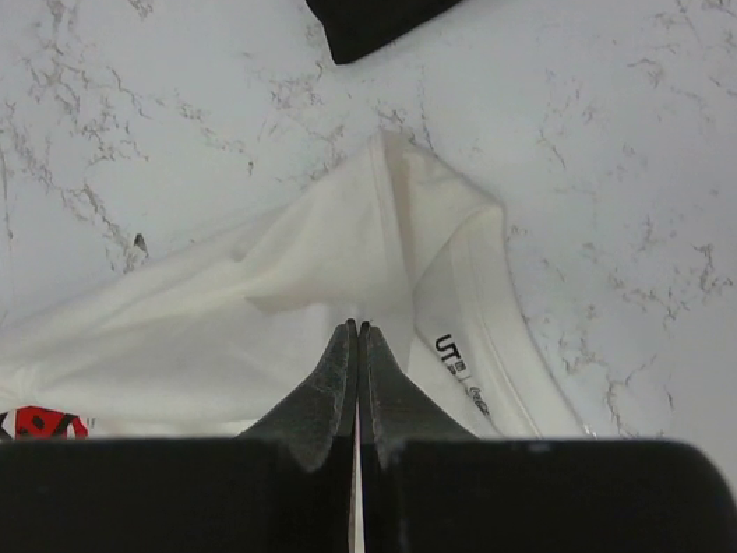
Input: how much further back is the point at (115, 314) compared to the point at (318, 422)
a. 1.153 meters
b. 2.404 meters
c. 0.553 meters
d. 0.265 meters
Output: d. 0.265 meters
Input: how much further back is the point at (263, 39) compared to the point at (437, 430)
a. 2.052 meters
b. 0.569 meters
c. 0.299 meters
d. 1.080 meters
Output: c. 0.299 meters
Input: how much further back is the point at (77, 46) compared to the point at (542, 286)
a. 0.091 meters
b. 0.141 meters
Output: b. 0.141 meters
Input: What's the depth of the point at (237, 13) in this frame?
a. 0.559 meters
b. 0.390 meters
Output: b. 0.390 meters
